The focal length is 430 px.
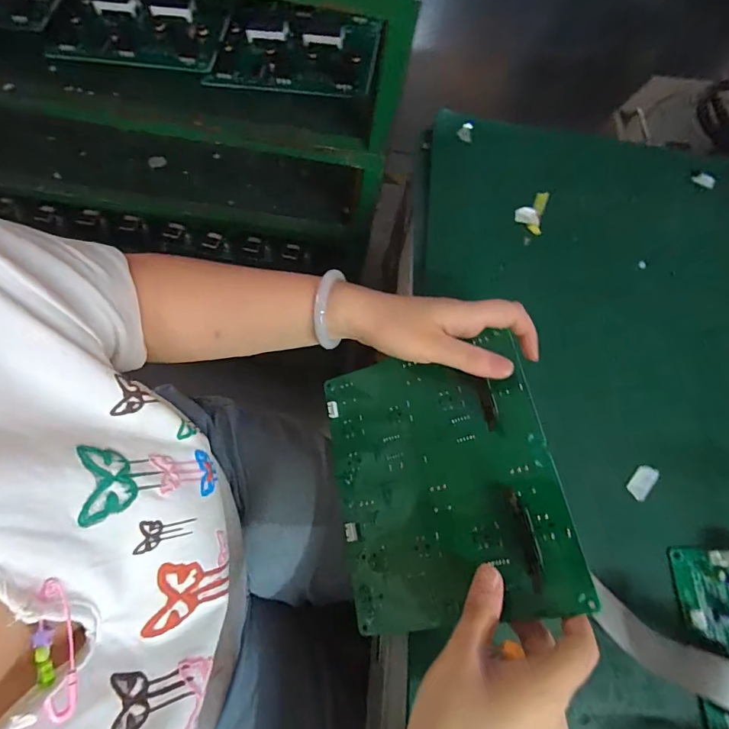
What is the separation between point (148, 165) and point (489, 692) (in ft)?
2.170

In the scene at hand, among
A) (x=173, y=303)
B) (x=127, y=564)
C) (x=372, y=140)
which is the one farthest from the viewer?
(x=372, y=140)

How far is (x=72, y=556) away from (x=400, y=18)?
0.390 meters

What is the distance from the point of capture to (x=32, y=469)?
0.187 metres

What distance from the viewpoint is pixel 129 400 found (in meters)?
0.244

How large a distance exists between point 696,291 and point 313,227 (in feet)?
1.377

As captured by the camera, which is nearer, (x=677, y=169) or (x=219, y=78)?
(x=219, y=78)

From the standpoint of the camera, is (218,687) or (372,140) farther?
(372,140)

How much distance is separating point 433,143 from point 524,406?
31.4 cm

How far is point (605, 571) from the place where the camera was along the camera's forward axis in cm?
34.1

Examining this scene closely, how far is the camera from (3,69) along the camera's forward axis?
410mm

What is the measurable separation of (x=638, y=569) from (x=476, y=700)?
197 millimetres

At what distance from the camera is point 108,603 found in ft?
0.744

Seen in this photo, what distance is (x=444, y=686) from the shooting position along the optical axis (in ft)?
0.761

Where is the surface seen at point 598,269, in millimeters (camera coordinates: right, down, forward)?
(241, -98, 445)

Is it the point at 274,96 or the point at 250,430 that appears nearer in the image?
the point at 274,96

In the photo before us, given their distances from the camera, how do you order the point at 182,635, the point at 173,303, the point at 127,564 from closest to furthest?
the point at 127,564, the point at 182,635, the point at 173,303

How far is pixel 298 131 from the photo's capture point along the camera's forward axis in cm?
42.0

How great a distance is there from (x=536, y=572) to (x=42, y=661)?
27.2cm

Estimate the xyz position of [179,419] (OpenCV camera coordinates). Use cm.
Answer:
(-11.9, 3.5, 27.7)

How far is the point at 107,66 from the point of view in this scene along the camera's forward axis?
41.6 cm

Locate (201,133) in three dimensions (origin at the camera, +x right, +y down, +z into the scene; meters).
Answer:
(-0.160, -0.227, 0.419)

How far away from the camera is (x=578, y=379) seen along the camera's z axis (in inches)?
15.75
